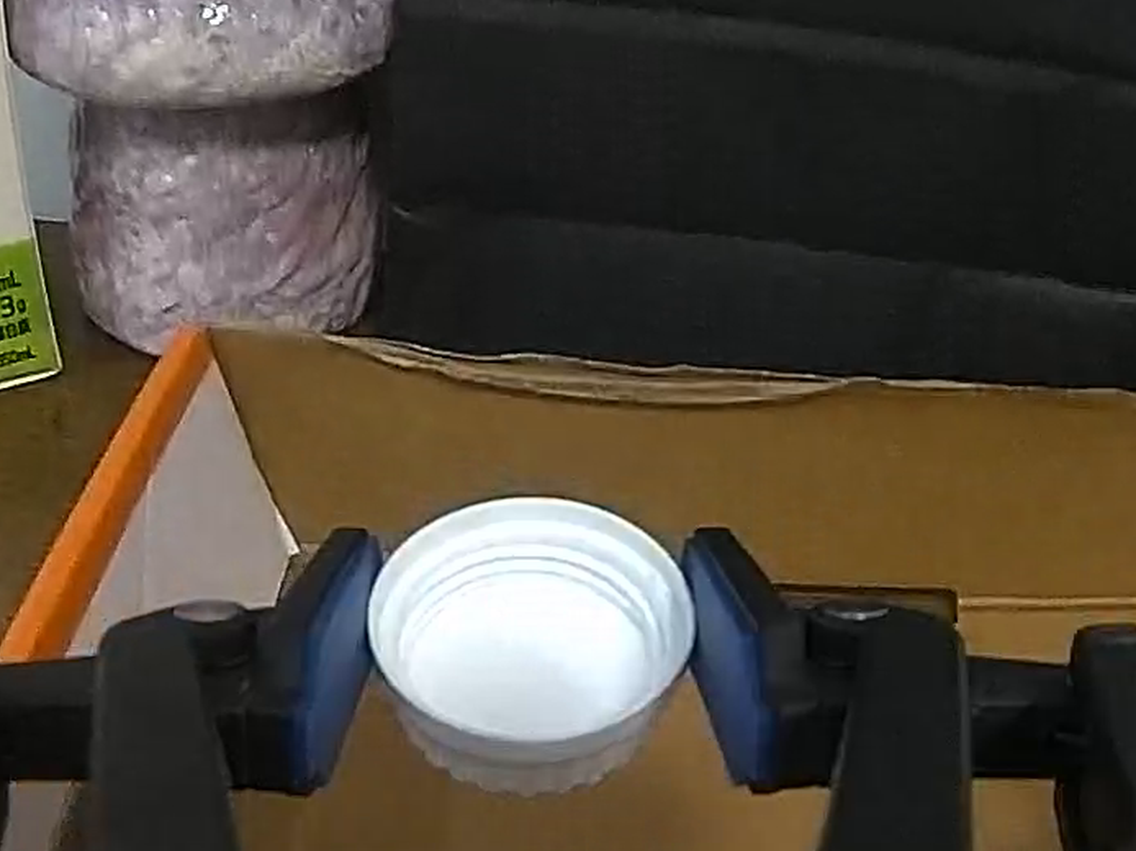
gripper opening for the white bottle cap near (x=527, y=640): 3.5 cm
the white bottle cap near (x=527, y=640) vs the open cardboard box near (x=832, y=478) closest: The white bottle cap
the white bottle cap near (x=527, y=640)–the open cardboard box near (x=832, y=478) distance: 16.9 cm
